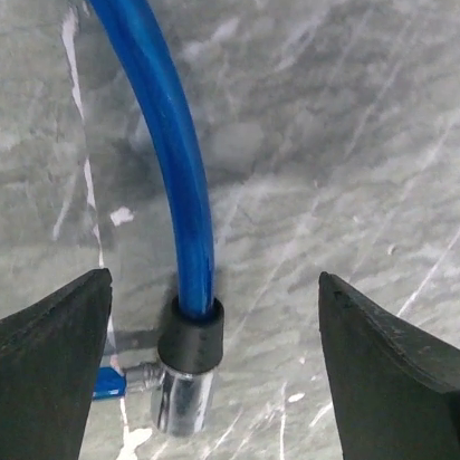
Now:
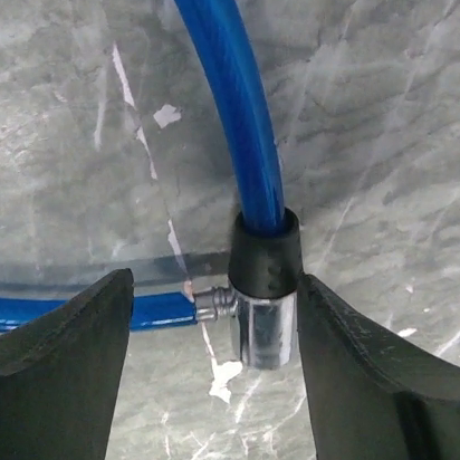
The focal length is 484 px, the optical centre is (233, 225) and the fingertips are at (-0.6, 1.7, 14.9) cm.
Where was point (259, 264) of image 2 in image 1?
[190, 341]
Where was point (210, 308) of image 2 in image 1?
[139, 381]
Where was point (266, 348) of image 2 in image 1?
[184, 417]
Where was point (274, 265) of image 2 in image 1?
[202, 347]
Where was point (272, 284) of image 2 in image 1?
[199, 360]
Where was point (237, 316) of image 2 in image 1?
[161, 388]
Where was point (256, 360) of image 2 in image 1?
[173, 427]
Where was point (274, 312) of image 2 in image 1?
[195, 385]
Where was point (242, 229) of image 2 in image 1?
[175, 310]
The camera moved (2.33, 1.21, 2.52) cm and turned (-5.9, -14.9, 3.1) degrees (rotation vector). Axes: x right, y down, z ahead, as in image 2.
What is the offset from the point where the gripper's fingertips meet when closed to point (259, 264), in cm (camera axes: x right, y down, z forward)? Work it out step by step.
Same point in image 1: (190, 341)
Lens distortion: small
Corrected for the turn = (190, 341) rotated by (5.9, 14.9, -3.1) degrees = (321, 289)
Shift in x = 321 − 259 = 62 px
Pixels from centre = 321 − 233 = 88 px
Depth = (focal length × move right − pixels from centre × move ahead) / shift = (484 × 2.33 − 88 × 2.52) / 62 = (1127.72 − 221.76) / 62 = 905.96 / 62 = 14.6 cm
Right of the camera = (x − centre x) × depth / focal length = (259 − 233) × 14.6 / 484 = 0.8 cm
Down from the camera = (y − centre y) × depth / focal length = (264 − 225) × 14.6 / 484 = 1.2 cm
Offset = (right, down, depth) − fingertips = (0.8, 1.2, 14.6) − (-0.6, 1.7, 14.9) = (1.4, -0.5, -0.3) cm
Between the fingers? yes
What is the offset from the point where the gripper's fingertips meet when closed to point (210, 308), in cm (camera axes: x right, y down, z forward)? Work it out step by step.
Same point in image 1: (139, 381)
Lens distortion: small
Corrected for the turn = (139, 381) rotated by (5.9, 14.9, -3.1) degrees = (274, 327)
Shift in x = 274 − 210 = 64 px
Pixels from centre = 274 − 233 = 41 px
Depth = (focal length × move right − pixels from centre × move ahead) / shift = (484 × 2.33 − 41 × 2.52) / 64 = (1127.72 − 103.32) / 64 = 1024.4 / 64 = 16.0 cm
Right of the camera = (x − centre x) × depth / focal length = (210 − 233) × 16.0 / 484 = -0.8 cm
Down from the camera = (y − centre y) × depth / focal length = (308 − 225) × 16.0 / 484 = 2.7 cm
Offset = (right, down, depth) − fingertips = (-0.8, 2.7, 16.0) − (-0.6, 1.7, 14.9) = (-0.2, 1.0, 1.1) cm
Between the fingers? maybe
